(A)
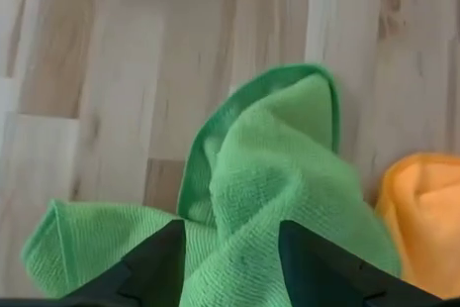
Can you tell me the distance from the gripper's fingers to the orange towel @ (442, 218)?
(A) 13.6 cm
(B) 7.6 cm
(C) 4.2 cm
A
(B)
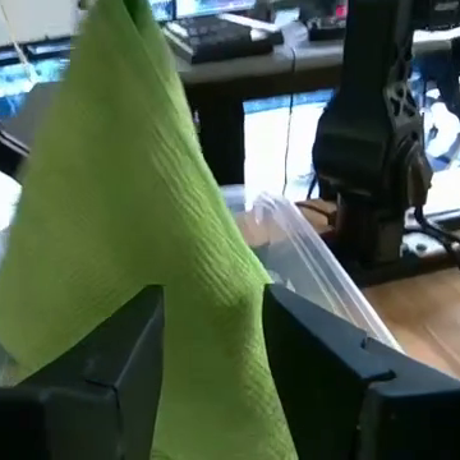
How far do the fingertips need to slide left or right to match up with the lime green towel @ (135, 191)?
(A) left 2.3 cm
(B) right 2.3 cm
A
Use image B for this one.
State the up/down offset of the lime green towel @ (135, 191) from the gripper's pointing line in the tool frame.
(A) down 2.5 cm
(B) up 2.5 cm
B
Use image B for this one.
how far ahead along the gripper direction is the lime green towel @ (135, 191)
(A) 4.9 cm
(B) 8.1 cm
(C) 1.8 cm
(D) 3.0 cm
C
